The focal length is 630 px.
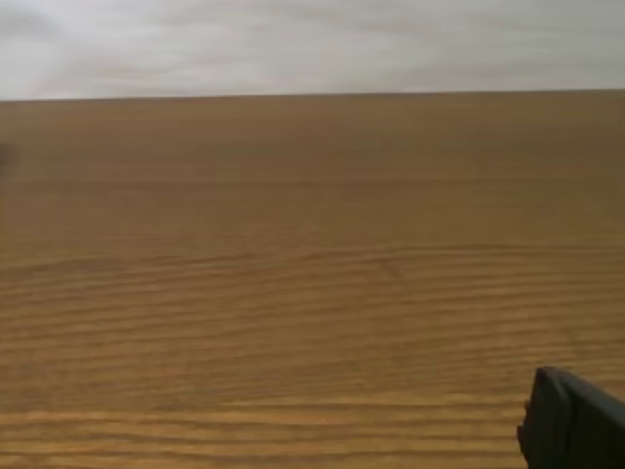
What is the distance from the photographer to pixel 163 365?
32.6 centimetres

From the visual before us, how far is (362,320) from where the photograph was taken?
371mm

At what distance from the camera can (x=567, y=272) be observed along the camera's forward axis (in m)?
0.427

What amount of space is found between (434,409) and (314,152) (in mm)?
266

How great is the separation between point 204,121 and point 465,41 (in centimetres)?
26.6

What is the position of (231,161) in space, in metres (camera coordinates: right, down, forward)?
(-0.067, -0.059, 0.509)

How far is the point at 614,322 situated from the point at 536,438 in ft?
1.070

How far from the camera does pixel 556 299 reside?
0.403 m

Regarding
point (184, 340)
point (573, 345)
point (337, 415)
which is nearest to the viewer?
point (337, 415)

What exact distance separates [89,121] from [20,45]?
0.100m

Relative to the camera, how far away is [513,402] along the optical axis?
13.12 inches

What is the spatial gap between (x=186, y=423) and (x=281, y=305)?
0.099 meters

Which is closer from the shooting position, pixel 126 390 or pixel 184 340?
pixel 126 390

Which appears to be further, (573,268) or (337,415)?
(573,268)

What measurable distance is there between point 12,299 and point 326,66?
1.257 feet

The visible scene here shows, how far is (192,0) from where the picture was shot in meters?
0.557

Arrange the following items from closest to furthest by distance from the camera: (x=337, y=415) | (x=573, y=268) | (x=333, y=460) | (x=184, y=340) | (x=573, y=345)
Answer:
(x=333, y=460), (x=337, y=415), (x=184, y=340), (x=573, y=345), (x=573, y=268)

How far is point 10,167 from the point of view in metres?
0.476

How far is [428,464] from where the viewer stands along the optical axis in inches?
11.69

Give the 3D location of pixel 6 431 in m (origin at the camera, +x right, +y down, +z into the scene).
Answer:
(-0.143, 0.093, 0.281)

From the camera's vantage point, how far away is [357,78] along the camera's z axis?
2.073ft

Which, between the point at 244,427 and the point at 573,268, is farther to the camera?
the point at 573,268

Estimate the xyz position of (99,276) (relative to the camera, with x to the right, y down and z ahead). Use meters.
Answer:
(-0.132, 0.026, 0.379)
